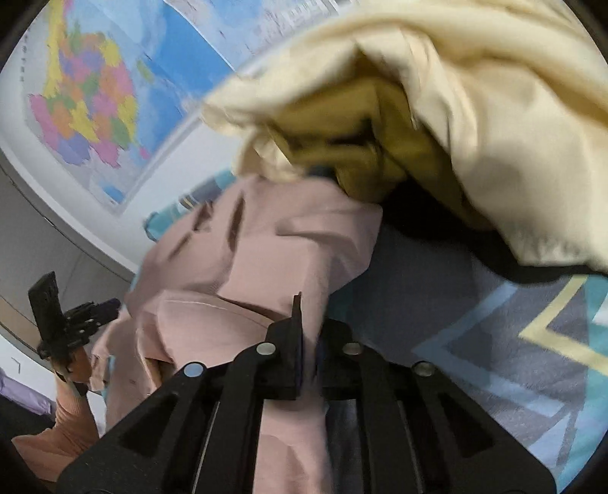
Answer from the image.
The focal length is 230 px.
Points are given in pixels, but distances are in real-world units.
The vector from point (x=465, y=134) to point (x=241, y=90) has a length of thirteen centimetres.
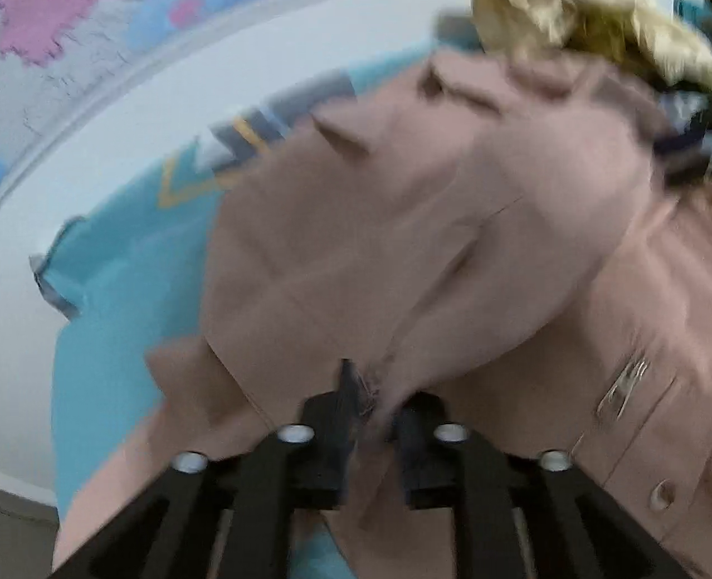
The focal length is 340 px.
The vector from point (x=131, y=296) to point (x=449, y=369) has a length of twenty-seven centimetres.
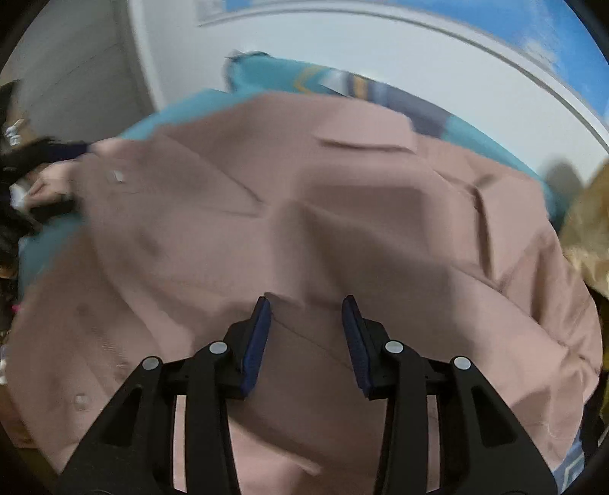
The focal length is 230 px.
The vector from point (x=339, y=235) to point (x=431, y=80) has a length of twenty-one centimetres.
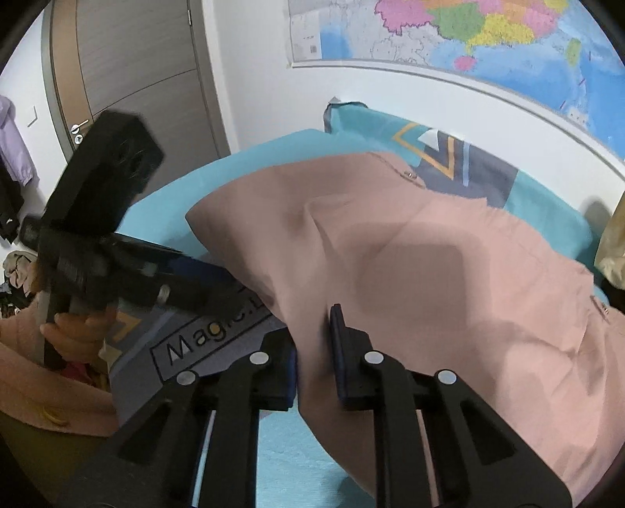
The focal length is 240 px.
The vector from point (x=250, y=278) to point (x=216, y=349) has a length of seven centimetres.
